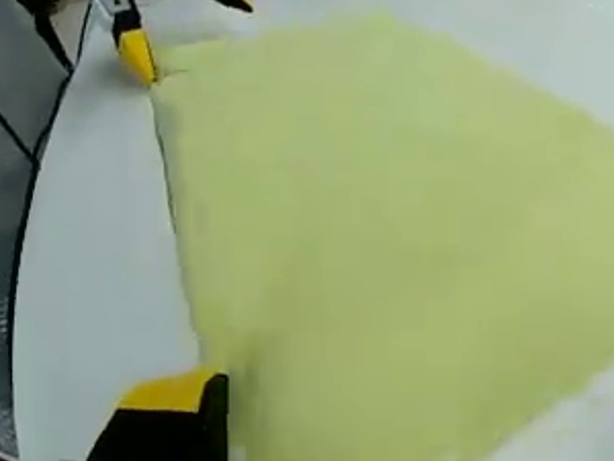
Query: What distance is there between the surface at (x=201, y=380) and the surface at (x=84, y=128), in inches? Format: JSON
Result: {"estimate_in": 10.5}
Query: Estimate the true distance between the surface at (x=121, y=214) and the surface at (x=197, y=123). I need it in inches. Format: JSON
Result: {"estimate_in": 3.2}
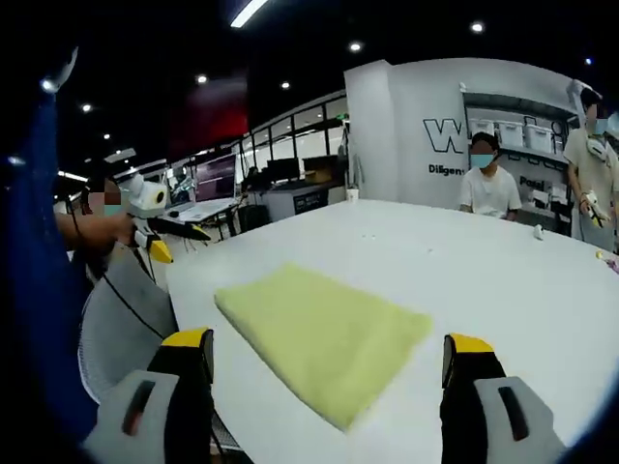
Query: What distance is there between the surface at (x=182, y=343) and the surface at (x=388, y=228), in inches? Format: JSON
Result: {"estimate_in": 29.0}
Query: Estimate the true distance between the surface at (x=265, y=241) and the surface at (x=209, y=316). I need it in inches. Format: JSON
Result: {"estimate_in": 16.3}
